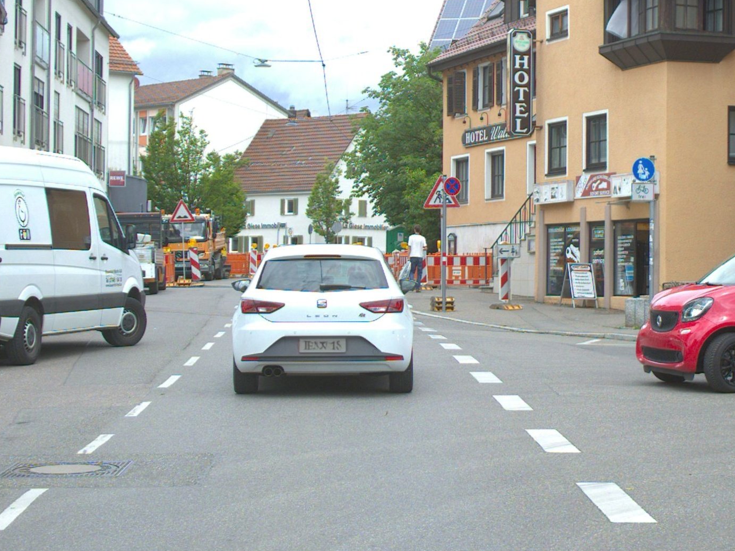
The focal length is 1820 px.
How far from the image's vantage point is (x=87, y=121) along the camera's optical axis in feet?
223

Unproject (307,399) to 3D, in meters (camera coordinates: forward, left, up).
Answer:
(17.01, 0.57, -1.15)

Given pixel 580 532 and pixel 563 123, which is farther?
pixel 563 123

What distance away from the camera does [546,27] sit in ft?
172

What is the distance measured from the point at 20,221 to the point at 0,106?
30.3 m

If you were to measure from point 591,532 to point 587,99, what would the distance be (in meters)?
34.6

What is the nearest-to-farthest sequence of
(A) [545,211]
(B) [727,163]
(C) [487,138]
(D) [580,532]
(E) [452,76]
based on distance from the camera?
(D) [580,532] → (B) [727,163] → (A) [545,211] → (C) [487,138] → (E) [452,76]

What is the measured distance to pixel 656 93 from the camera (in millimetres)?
40368

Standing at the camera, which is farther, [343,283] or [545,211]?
[545,211]

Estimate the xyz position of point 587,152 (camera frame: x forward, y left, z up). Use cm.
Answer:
(4343, -527, 293)

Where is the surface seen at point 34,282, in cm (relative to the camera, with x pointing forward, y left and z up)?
(2142, 391, -8)

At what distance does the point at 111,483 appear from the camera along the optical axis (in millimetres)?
11310

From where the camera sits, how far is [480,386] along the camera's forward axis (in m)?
18.6

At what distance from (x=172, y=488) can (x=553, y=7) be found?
116 ft

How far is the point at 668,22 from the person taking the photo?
40.0 m

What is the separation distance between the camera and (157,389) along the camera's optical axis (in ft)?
60.4

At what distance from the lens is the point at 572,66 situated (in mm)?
44292

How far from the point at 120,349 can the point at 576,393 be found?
8888 millimetres

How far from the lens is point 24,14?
54732mm

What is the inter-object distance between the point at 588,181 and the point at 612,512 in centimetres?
3364

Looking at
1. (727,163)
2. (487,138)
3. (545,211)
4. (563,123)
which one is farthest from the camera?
(487,138)

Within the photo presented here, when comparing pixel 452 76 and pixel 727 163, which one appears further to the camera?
pixel 452 76

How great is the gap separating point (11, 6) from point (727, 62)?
21981 millimetres
